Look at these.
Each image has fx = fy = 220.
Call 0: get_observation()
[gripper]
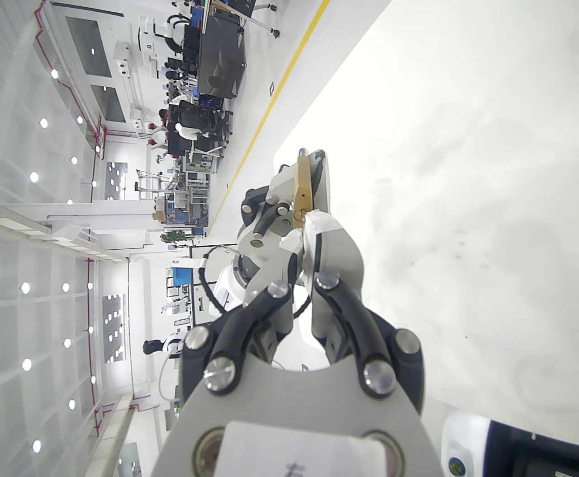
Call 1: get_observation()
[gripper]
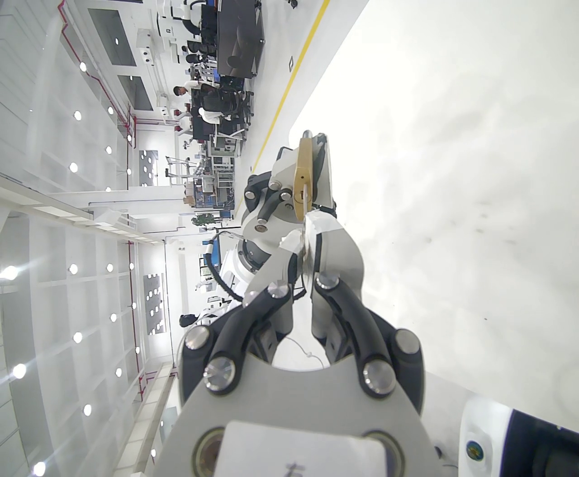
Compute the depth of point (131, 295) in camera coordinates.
Around 590 cm.
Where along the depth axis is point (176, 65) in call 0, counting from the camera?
Close to 352 cm.
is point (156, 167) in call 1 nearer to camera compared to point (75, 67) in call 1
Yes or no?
No
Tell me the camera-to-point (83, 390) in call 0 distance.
Close to 418 cm.
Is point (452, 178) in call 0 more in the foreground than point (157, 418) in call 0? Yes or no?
Yes
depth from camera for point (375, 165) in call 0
The camera is 36 cm from point (375, 165) in call 0.
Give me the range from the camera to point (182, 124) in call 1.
Roughly 529 cm.
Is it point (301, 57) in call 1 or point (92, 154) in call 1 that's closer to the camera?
It looks like point (301, 57) in call 1 is nearer.
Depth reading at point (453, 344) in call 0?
The camera is 27 cm from point (453, 344) in call 0.
